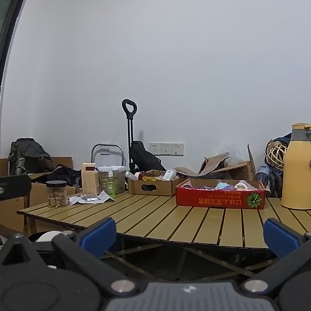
the surface at (267, 7) / the yellow jug @ (300, 167) distance: 4.8 ft
nearer to lens (the surface at (116, 158) / the yellow jug @ (300, 167)): the yellow jug @ (300, 167)
more remote of the surface at (80, 258) and the surface at (86, 158): the surface at (86, 158)
viewer distance to the surface at (262, 43): 4.6 ft
